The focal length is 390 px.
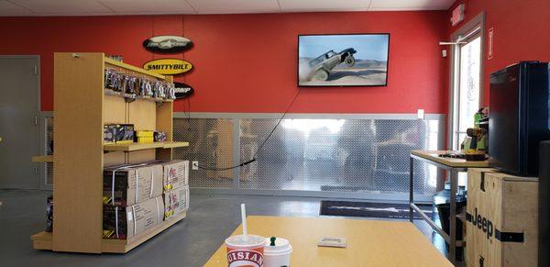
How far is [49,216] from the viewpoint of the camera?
3498mm

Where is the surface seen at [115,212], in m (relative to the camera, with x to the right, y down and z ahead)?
(-1.35, 0.67, 3.31)

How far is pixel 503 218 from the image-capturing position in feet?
6.56

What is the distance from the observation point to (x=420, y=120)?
572 centimetres

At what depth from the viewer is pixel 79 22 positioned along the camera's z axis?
6.32 meters

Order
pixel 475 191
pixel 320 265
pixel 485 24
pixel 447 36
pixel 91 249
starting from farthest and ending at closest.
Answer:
pixel 447 36
pixel 485 24
pixel 91 249
pixel 475 191
pixel 320 265

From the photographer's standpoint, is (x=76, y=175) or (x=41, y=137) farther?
(x=41, y=137)

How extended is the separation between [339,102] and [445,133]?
157cm

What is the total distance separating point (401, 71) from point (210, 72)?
2.90m

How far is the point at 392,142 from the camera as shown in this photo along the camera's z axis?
19.0 feet

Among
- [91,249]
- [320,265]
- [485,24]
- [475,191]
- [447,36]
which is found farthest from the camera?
[447,36]

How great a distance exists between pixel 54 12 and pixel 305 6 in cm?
394

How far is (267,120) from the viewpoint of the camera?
601 cm

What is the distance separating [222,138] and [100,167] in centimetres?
285

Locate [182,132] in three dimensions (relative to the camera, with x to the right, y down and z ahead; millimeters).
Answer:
(-1445, -14, 6152)

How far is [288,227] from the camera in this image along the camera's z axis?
1565mm

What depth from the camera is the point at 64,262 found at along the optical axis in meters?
3.12

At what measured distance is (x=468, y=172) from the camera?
2.51 m

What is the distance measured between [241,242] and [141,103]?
3.77 meters

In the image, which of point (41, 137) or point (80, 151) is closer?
point (80, 151)

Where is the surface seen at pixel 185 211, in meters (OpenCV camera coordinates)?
(-1.03, 0.90, 4.52)

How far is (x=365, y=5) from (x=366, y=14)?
258mm

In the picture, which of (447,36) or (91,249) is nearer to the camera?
(91,249)
